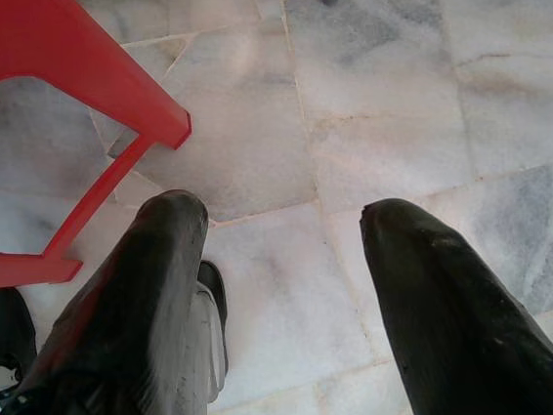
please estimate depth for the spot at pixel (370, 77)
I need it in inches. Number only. 25.7
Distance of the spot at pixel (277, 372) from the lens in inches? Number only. 24.5
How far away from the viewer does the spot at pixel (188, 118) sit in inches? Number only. 24.1
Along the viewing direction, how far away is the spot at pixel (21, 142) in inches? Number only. 23.6
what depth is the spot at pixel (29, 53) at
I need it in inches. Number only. 9.8
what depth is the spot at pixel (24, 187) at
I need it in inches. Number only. 23.6
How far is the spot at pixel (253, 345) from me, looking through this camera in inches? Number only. 24.4
